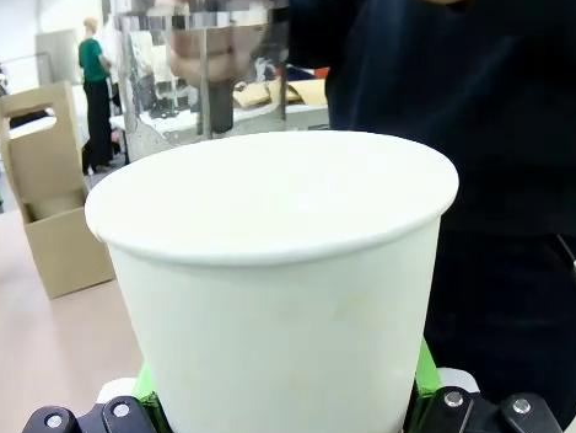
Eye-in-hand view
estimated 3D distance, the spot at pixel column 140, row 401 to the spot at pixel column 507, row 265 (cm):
29.4
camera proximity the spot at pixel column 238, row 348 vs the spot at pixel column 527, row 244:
spot at pixel column 238, row 348
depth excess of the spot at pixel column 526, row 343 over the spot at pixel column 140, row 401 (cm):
22.0
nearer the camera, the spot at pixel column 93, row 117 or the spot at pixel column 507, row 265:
spot at pixel column 507, row 265
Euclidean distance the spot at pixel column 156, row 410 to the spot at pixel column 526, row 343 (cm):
31.7
